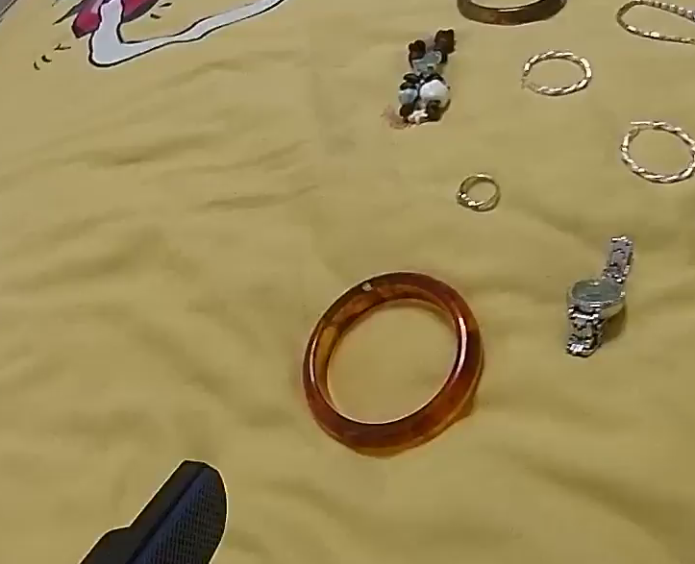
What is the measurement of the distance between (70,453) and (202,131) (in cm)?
21.5

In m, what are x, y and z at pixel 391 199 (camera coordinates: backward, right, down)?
(-0.287, 0.021, -0.040)

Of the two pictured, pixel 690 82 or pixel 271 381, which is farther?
pixel 690 82

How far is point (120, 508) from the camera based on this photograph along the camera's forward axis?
23.8 centimetres

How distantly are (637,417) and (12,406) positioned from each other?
31.6 cm

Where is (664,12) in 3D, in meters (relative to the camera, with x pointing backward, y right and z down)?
(-0.322, 0.201, -0.183)

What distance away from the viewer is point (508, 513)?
0.185m

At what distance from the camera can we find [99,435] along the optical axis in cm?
26.4

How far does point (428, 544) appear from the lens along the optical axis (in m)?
0.189

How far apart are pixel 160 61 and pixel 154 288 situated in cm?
25.9

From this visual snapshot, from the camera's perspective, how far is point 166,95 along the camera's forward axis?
42.1 cm

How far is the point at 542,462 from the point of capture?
190mm

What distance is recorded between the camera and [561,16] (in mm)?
343

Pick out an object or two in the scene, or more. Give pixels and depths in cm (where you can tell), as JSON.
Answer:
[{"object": "silver watch", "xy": [596, 298], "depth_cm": 21.7}, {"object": "bead bracelet", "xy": [427, 80]}, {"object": "yellow bedspread", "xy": [174, 238], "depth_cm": 32.1}, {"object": "amber bangle", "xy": [395, 371]}]

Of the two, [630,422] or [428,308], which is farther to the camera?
[428,308]

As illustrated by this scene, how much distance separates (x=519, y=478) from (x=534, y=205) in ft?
0.417

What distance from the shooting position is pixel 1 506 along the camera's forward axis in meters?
0.259
